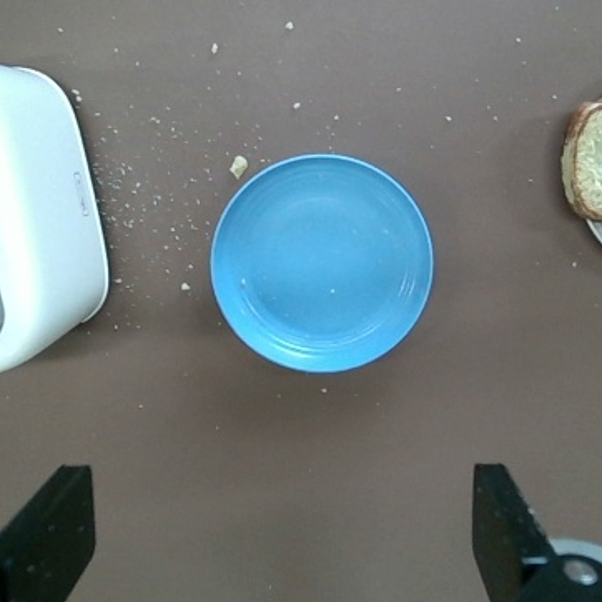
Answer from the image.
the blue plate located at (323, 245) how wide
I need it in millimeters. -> 197 mm
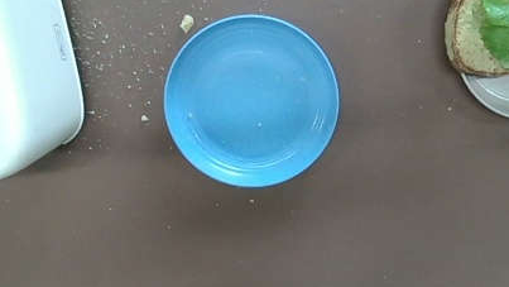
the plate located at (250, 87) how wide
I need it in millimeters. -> 198 mm
